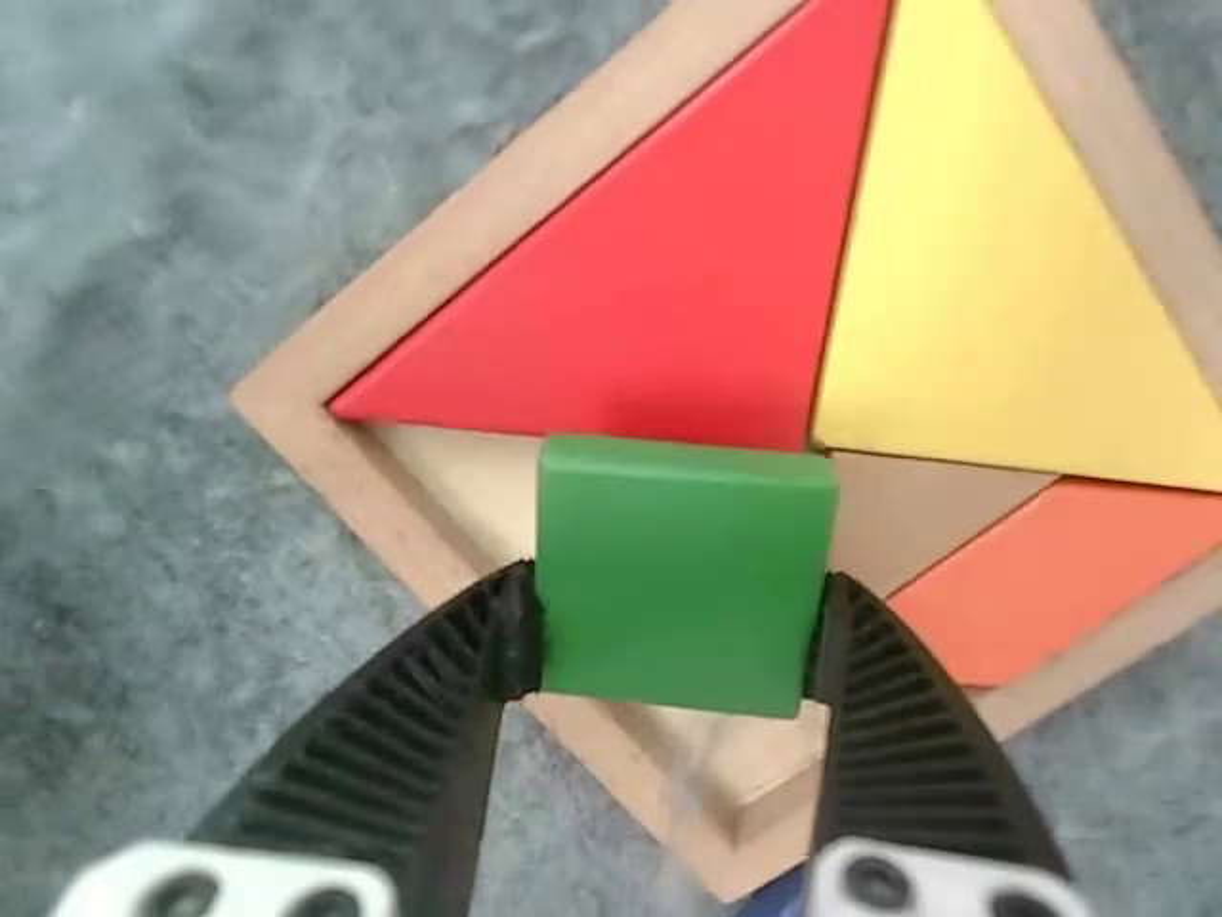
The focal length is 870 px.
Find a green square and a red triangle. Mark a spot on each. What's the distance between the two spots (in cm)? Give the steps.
Green square: pixel (680, 568), depth ≈ 11.4 cm
Red triangle: pixel (659, 310), depth ≈ 12.1 cm
Offset in the image plane ≈ 3.5 cm
Depth offset = 12.1 - 11.4 = 0.7 cm
Distance = sqrt(offset in the image plane^2 + depth offset^2) = sqrt(3.5^2 + 0.7^2) = 3.6 cm
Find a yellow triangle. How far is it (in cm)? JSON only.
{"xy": [1003, 335], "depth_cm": 12.2}
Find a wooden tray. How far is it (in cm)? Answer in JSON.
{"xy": [426, 497], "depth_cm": 13.5}
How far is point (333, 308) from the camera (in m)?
0.12
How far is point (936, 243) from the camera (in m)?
0.12
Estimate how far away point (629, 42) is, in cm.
11.3
